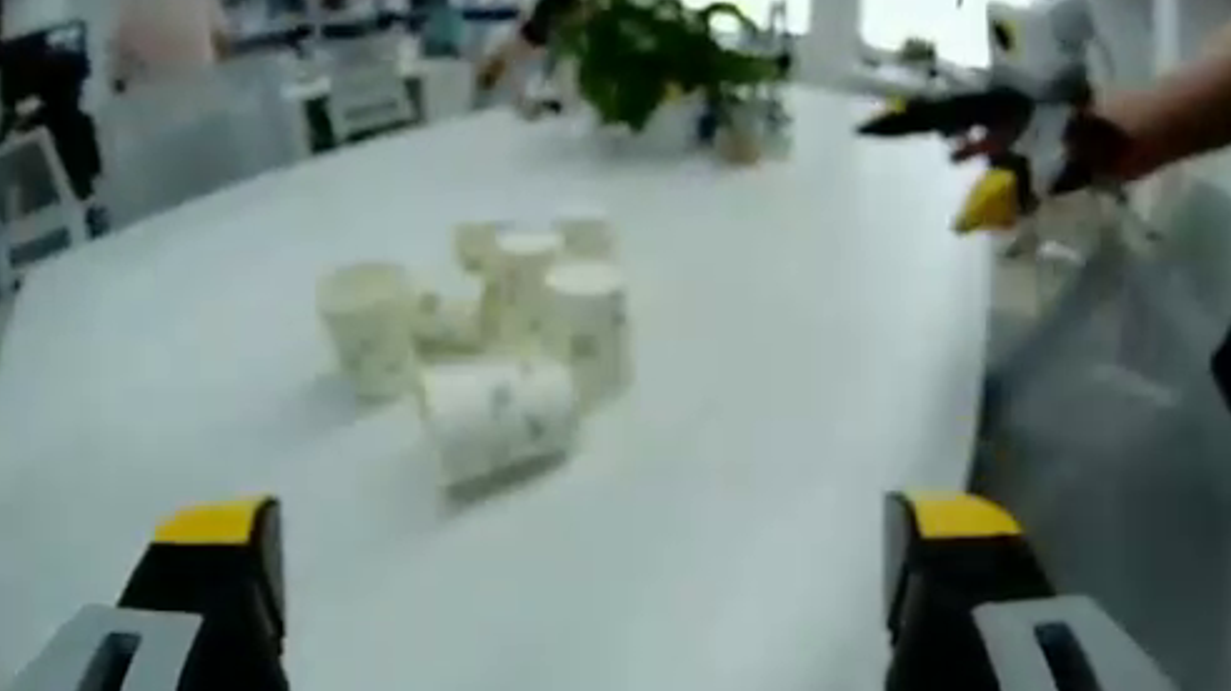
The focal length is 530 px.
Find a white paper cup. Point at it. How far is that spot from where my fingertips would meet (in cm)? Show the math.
Where the fingertips would meet: pixel (560, 480), depth ≈ 12.4 cm
White paper cup: pixel (369, 299), depth ≈ 34.7 cm
Forward = object depth − fingertip depth = 34.7 − 12.4 = 22.3 cm
Right of the fingertips ≈ -13.6 cm
Down from the fingertips ≈ -3.4 cm
Distance = √(forward² + right² + down²) = √(22.3² + (-13.6)² + (-3.4)²) = 26.3 cm
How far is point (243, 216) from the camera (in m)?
0.758
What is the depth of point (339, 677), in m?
0.176
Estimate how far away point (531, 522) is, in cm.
26.8
